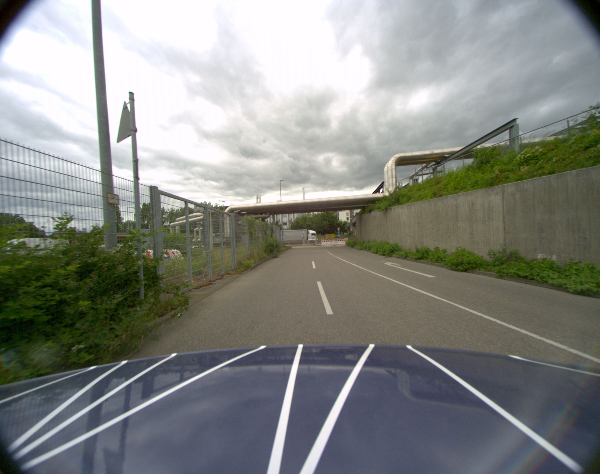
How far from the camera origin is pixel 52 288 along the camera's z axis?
90.0 inches

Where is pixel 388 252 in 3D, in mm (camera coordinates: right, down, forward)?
(6093, 921, 14679)

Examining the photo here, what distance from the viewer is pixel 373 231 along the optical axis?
22142 millimetres

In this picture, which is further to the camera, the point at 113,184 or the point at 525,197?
the point at 525,197

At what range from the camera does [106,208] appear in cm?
354

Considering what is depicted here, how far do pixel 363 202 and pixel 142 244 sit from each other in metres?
21.8

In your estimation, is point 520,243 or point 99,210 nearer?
point 99,210

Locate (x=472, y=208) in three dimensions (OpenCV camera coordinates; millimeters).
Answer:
(7666, -1367, 9433)

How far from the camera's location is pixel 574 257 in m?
6.21

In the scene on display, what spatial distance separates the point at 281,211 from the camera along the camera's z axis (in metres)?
28.0

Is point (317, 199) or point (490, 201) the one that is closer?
point (490, 201)

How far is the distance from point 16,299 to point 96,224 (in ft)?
5.72

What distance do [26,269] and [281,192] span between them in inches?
1364

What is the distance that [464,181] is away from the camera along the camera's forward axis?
12.6 metres

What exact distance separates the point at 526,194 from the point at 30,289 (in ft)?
40.1

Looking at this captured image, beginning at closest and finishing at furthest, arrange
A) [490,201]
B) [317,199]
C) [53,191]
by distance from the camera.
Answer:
[53,191]
[490,201]
[317,199]

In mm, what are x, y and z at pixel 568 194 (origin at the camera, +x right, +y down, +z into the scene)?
(7972, -1348, 6283)

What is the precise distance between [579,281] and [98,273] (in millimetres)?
10581

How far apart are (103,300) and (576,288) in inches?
393

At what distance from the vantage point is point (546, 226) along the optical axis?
22.5 feet

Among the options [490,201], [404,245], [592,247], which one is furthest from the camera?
[404,245]

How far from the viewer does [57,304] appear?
2.69m

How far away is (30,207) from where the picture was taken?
2469 millimetres
